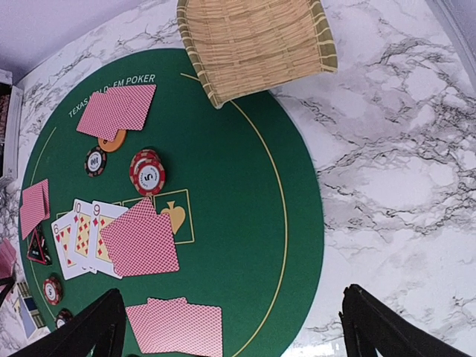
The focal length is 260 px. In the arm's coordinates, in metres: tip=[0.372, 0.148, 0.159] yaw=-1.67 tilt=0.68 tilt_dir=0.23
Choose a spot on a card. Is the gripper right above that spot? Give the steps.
Card: pixel (62, 227)
Going straight down, the gripper lands at: (273, 257)
Offset right in the picture ≈ -0.295 m
Offset up in the picture ≈ 0.022 m
Picture right, in the arm's axes = (cos(yaw), sin(yaw)) = (cos(-1.67), sin(-1.67)) = (-0.099, -0.995)
Picture up, in the arm's axes = (-sin(yaw), cos(yaw)) = (0.995, -0.099)
Move = offset right · picture right + offset up · picture up = -0.295 · (-0.099, -0.995) + 0.022 · (0.995, -0.099) = (0.051, 0.291) m
Goal = tip + move = (0.372, 0.148) + (0.051, 0.291) = (0.423, 0.439) m
Length of the move = √(0.051² + 0.291²) = 0.295 m
Lined up (within 0.02 m)? 0.295 ≥ 0.02, so no
